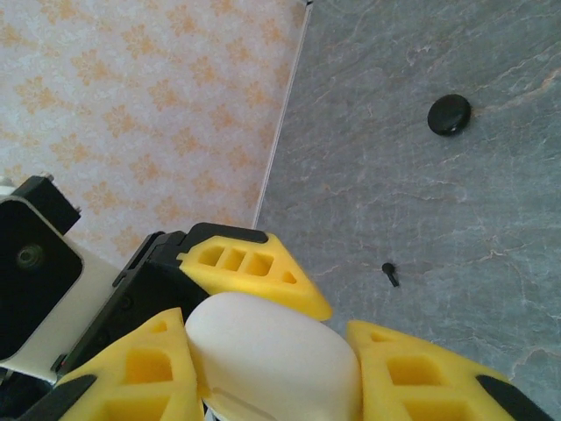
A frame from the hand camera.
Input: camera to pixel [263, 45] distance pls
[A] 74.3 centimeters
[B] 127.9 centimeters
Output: A
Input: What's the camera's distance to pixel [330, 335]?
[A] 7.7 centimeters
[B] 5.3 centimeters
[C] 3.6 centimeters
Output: A
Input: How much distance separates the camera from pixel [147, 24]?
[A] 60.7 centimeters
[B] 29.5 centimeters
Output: A
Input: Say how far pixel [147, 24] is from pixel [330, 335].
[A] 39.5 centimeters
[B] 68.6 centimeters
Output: B
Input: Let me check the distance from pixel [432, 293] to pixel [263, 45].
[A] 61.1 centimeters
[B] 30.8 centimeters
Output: A
